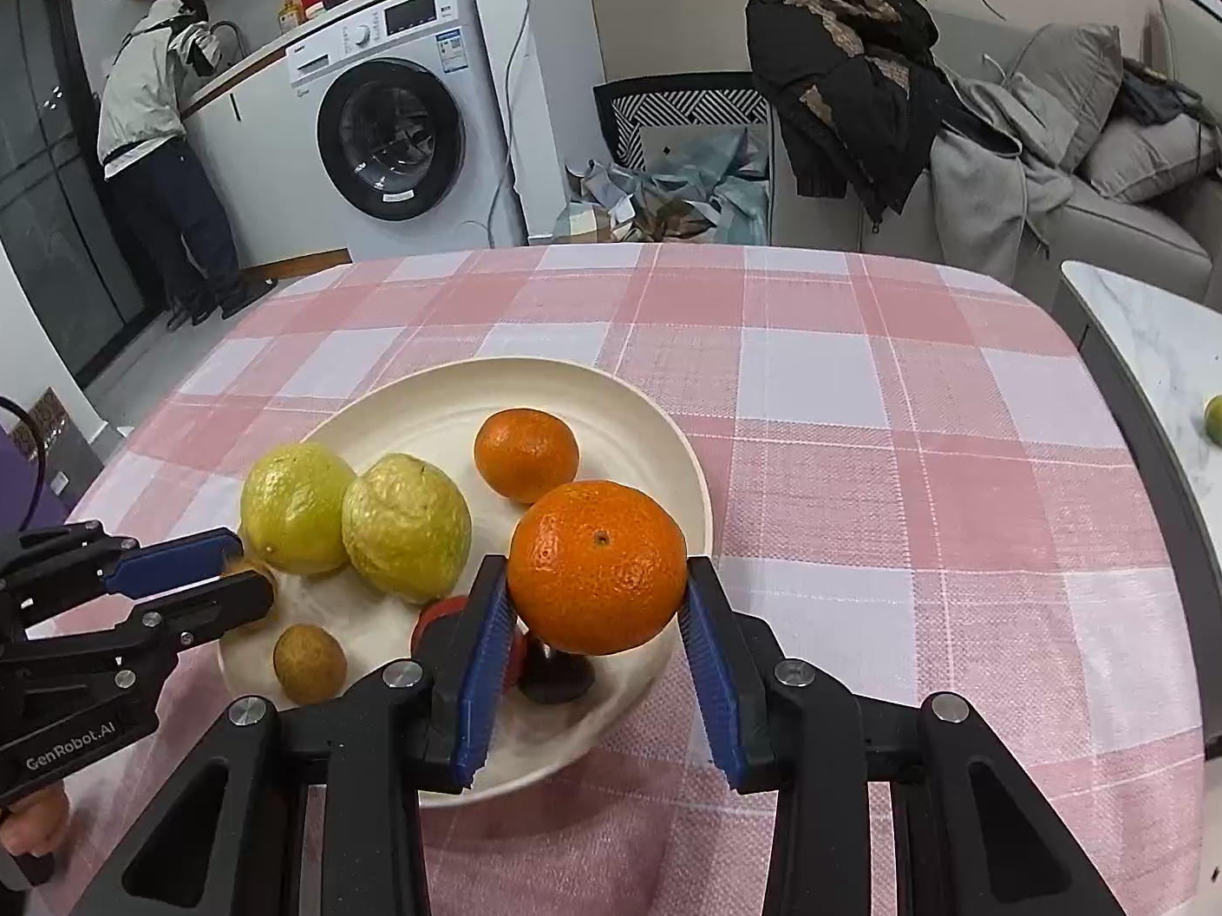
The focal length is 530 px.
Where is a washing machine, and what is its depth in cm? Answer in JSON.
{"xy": [395, 81], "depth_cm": 102.3}
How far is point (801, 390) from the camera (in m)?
0.24
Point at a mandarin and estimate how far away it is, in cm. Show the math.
Position in the image: (597, 558)
Endpoints: (507, 568), (686, 568)
Size in the image = 686 − 507 = 179 px
Actual size ≈ 3.8 cm
Distance = focal length × actual size / size in the image = 530 × 3.8 / 179 = 11.3 cm
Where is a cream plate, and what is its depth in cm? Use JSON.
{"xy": [428, 413], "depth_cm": 25.2}
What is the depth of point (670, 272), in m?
0.34
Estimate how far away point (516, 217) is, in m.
1.30
